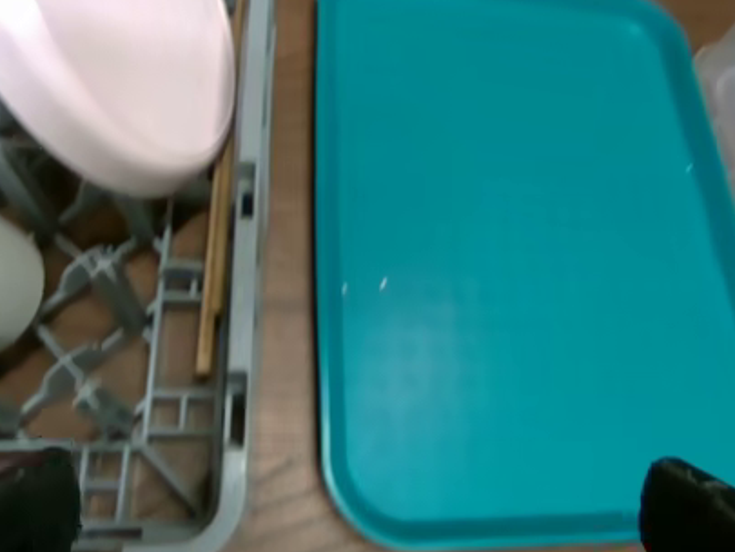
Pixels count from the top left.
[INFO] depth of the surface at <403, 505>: 318 mm
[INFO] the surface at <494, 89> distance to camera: 438 mm
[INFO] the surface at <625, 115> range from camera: 454 mm
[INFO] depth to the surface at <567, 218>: 407 mm
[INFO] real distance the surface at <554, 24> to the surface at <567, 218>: 179 mm
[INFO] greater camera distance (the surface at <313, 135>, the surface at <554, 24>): The surface at <554, 24>
